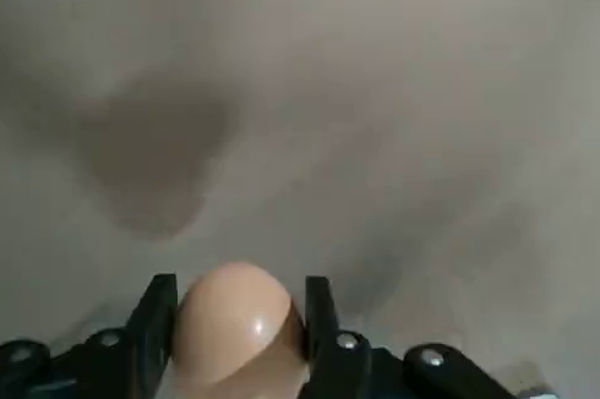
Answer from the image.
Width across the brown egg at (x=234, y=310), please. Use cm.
3.6
